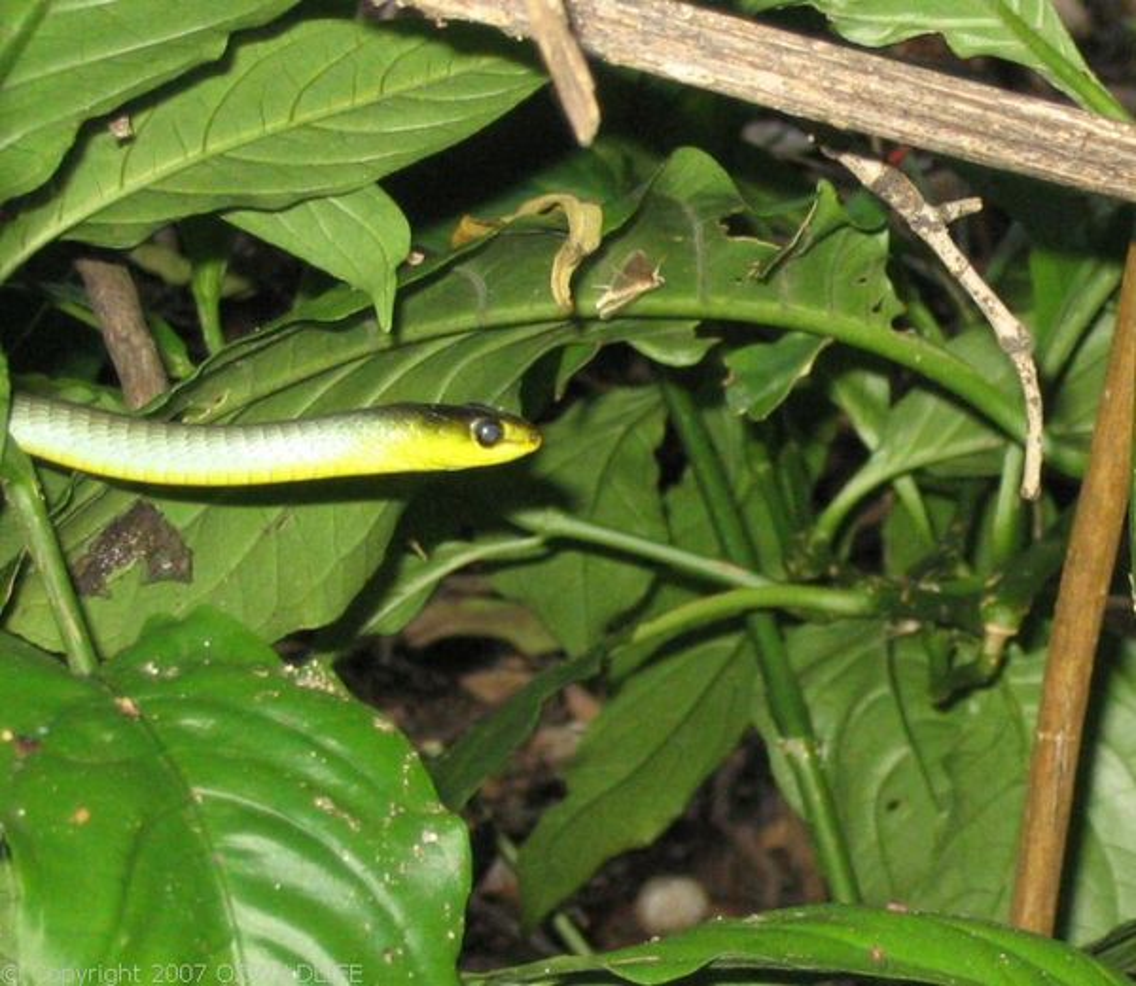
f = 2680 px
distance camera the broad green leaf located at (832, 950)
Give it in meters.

Its depth is about 0.412 meters.

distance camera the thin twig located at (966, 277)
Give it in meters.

Its depth is about 0.465 meters.

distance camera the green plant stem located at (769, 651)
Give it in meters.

Its depth is about 0.590 meters.

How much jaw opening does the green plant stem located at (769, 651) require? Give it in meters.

Somewhere near 0.006 meters.

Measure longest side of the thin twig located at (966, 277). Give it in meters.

Probably 0.067 meters.

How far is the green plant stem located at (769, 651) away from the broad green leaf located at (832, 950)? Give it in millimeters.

Around 181 millimeters, point to point.

